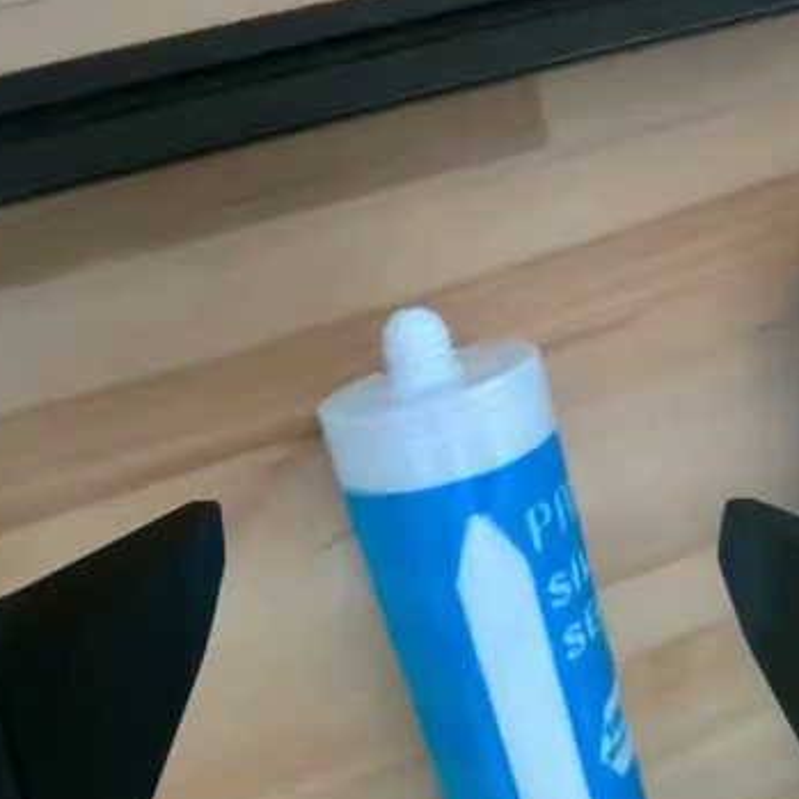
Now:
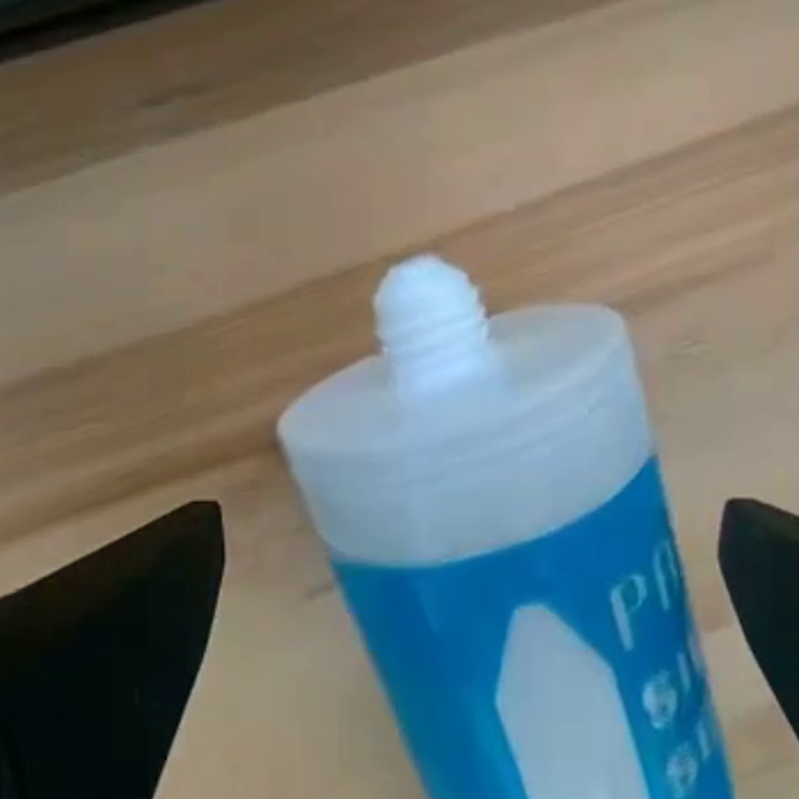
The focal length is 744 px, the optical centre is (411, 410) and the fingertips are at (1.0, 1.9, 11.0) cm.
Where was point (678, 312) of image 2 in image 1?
[576, 353]
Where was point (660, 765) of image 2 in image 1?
[559, 633]
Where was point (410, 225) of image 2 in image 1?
[391, 290]
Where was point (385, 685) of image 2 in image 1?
[375, 582]
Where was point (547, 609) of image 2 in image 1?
[488, 521]
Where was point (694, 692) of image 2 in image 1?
[583, 588]
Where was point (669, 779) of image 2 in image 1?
[565, 643]
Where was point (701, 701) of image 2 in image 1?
[589, 595]
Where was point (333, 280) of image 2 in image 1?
[332, 327]
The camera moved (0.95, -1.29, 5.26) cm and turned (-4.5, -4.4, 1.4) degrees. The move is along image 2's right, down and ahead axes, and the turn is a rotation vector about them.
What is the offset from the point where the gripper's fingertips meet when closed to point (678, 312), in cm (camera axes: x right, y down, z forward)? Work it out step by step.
Match in image 1: (576, 353)
Lens distortion: small
With the camera's turn undone = (576, 353) rotated by (4.5, 4.4, -1.4) degrees = (637, 287)
Disparity in x = 637 - 678 = -41 px
Pixels from centre = 637 - 411 = 226 px
Depth = (focal length * move right - pixels from centre * move ahead) / disparity = (744 * 0.95 - 226 * 5.26) / (-41) = (706.8 - 1188.76) / (-41) = -481.96 / (-41) = 11.8 cm
Right of the camera = (x - centre x) * depth / focal length = (678 - 411) * 11.8 / 744 = 4.2 cm
Down from the camera = (y - centre y) * depth / focal length = (312 - 410) * 11.8 / 744 = -1.6 cm
From the fingertips = (right, down, depth) - fingertips = (4.2, -1.6, 11.8) - (1.0, 1.9, 11.0) = (3.2, -3.5, 0.8) cm
Between the fingers? no
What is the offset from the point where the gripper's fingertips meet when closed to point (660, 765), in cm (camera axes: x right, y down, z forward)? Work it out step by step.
Match in image 1: (559, 633)
Lens distortion: small
With the camera's turn undone = (559, 633) rotated by (4.5, 4.4, -1.4) degrees = (621, 570)
Disparity in y = 570 - 765 = -195 px
Pixels from centre = 570 - 410 = 160 px
Depth = (focal length * move down - pixels from centre * move ahead) / disparity = (744 * (-1.29) - 160 * 5.26) / (-195) = (-959.76 - 841.6) / (-195) = -1801.36 / (-195) = 9.2 cm
Right of the camera = (x - centre x) * depth / focal length = (660 - 411) * 9.2 / 744 = 3.1 cm
Down from the camera = (y - centre y) * depth / focal length = (765 - 410) * 9.2 / 744 = 4.4 cm
From the fingertips = (right, down, depth) - fingertips = (3.1, 4.4, 9.2) - (1.0, 1.9, 11.0) = (2.1, 2.5, -1.8) cm
Between the fingers? no
